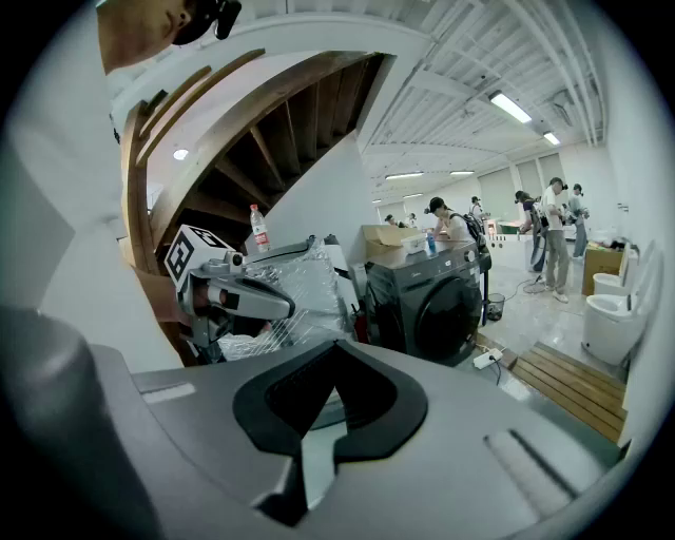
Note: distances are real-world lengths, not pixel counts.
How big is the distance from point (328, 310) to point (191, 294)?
0.624 metres

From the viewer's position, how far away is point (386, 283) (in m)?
0.843

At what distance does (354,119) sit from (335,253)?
1817mm

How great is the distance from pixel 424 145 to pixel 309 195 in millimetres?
2858

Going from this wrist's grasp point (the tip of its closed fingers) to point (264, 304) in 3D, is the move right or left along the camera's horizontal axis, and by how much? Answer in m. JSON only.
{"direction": "left", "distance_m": 0.084}

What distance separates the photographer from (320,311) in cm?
72.3

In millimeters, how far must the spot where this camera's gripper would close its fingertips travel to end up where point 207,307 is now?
209

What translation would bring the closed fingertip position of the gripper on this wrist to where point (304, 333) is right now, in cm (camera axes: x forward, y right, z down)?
(56.6, -14.6, 25.8)

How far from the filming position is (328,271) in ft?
2.643

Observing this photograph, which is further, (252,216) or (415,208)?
(415,208)

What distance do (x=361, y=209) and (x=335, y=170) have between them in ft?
2.064

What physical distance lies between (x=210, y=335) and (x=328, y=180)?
84.02 inches

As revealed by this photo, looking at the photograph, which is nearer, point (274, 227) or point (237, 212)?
point (237, 212)

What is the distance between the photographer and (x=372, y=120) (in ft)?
5.015

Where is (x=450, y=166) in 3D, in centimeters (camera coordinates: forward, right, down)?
(367.6, 332.7, -291.3)

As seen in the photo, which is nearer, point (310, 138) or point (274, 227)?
point (310, 138)

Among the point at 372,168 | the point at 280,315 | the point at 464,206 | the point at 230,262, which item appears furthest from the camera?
the point at 464,206

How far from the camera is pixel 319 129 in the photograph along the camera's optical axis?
1.400 meters

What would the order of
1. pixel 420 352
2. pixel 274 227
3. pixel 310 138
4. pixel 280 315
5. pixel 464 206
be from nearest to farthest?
pixel 280 315
pixel 420 352
pixel 310 138
pixel 274 227
pixel 464 206

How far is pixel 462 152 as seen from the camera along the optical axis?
2.917 m

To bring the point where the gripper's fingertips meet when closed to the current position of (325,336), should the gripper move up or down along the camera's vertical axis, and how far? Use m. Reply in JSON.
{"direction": "down", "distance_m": 0.290}

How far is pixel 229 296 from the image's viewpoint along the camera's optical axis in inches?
6.95

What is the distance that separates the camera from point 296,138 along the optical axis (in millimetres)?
1292

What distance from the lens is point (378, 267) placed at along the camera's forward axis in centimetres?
92.2

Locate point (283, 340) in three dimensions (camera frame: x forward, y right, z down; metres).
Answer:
(0.643, -0.243, 0.334)

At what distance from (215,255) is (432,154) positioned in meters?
4.687

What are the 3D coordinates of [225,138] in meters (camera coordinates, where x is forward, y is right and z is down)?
(0.597, -0.594, -0.662)
